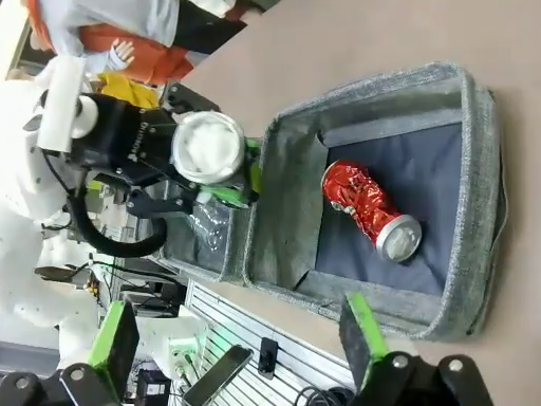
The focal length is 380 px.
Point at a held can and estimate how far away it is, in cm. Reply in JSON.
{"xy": [209, 150], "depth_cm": 27.8}
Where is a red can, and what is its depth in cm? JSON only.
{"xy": [369, 209], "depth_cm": 36.1}
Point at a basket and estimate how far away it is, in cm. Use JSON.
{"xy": [485, 220], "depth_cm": 24.2}
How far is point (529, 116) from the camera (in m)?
0.249
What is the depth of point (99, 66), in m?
1.254
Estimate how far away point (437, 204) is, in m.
0.323
